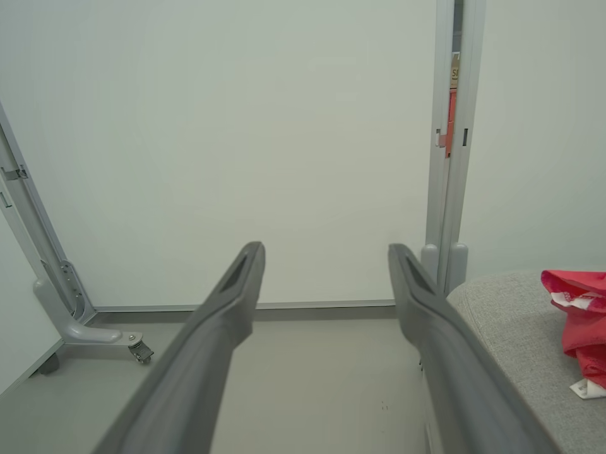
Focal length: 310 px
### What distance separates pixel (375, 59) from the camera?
0.580 m.

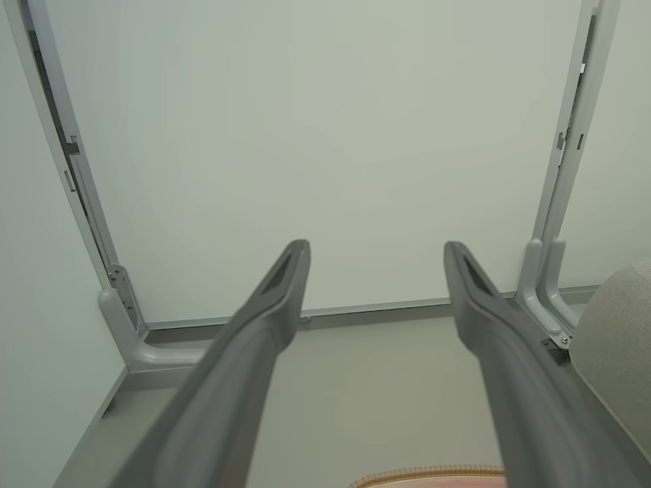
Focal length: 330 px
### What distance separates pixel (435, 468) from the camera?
0.411 m.

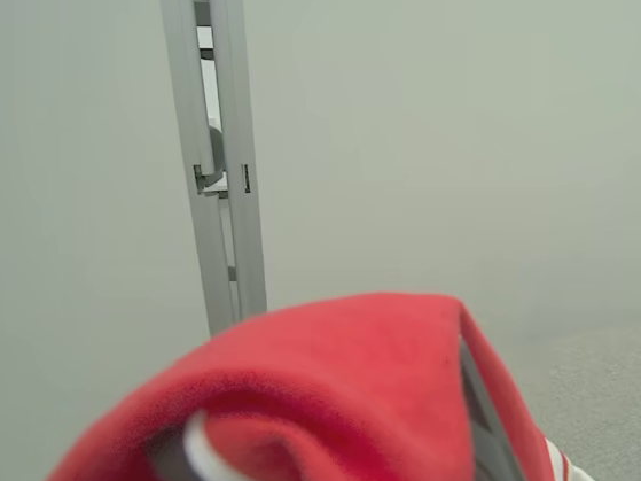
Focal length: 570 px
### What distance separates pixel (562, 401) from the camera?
0.402 m.

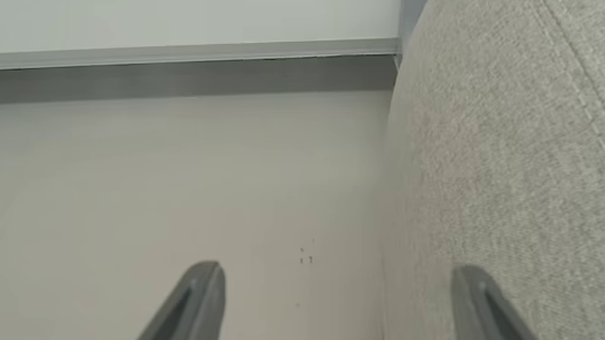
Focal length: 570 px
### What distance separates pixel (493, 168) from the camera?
0.185 m.

